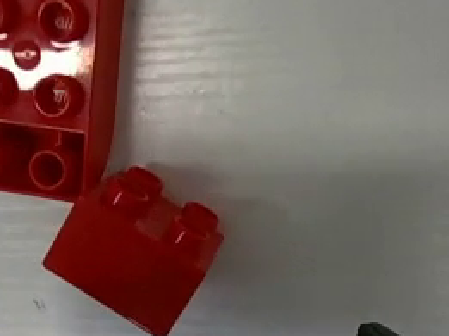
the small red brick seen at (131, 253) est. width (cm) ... 3.1
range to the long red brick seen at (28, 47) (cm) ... 14.4
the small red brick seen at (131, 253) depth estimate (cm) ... 14.2
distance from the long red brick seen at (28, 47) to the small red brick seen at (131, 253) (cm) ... 5.0
